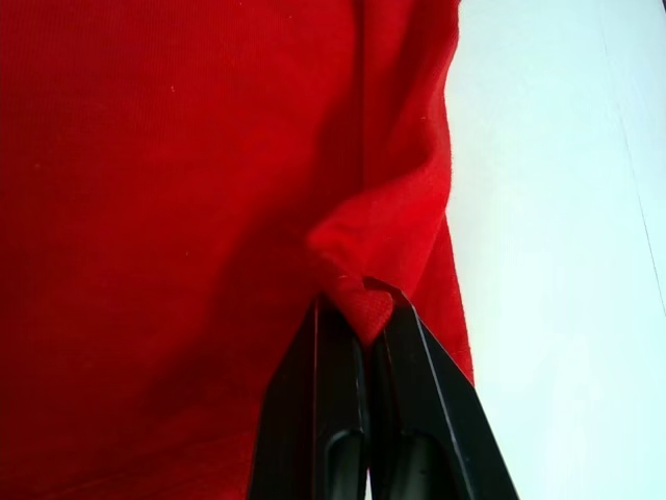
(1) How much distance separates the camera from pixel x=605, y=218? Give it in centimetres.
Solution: about 21.1 centimetres
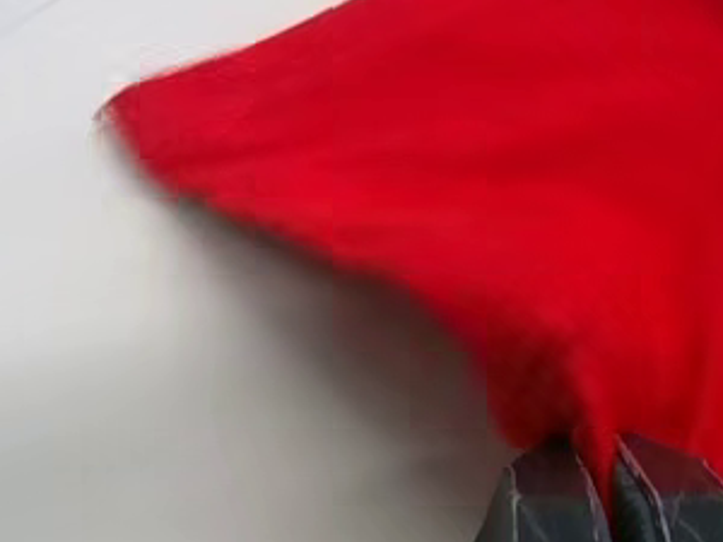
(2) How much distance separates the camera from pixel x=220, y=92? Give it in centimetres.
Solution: about 16.1 centimetres
